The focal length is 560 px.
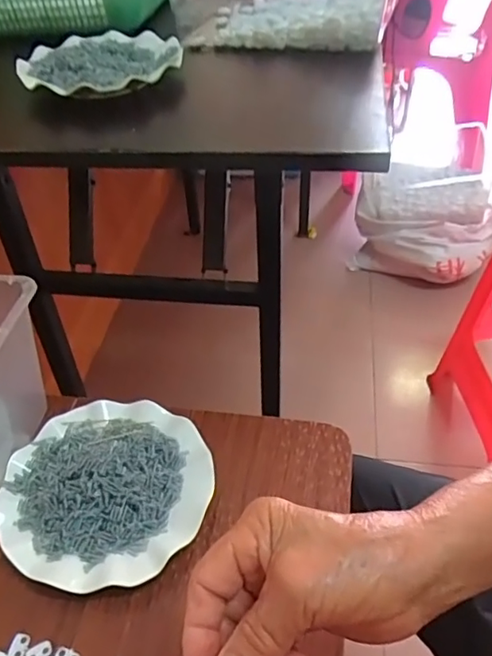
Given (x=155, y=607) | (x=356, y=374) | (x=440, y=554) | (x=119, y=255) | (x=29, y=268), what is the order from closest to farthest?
(x=440, y=554)
(x=155, y=607)
(x=29, y=268)
(x=119, y=255)
(x=356, y=374)

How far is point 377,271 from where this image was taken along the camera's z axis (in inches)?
64.53

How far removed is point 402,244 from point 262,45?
35.72 inches

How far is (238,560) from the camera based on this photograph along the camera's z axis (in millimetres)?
253

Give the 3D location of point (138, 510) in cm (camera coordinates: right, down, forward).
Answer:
(-9.0, 15.3, 46.0)

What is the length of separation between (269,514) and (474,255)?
1419mm

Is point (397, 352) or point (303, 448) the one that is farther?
point (397, 352)

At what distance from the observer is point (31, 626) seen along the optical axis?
0.410 meters

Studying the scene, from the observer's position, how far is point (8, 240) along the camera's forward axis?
2.562 ft

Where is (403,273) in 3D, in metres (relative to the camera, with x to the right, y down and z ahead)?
(0.438, -0.150, 1.594)

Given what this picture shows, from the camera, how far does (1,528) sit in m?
0.451

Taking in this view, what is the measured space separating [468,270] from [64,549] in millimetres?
1333

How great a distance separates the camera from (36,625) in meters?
0.410

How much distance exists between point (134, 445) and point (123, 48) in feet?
1.622

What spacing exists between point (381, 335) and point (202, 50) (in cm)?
98.3

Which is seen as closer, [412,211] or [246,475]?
[246,475]

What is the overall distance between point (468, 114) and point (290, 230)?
1.117 metres

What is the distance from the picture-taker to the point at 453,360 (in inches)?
45.59

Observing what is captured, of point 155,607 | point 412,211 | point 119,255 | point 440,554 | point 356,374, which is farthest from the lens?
point 356,374

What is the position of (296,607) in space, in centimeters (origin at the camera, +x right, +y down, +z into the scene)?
(2.1, 11.7, 22.7)

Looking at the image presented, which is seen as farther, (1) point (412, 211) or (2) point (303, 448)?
(1) point (412, 211)

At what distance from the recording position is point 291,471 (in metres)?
0.516

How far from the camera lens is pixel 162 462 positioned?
0.498 meters
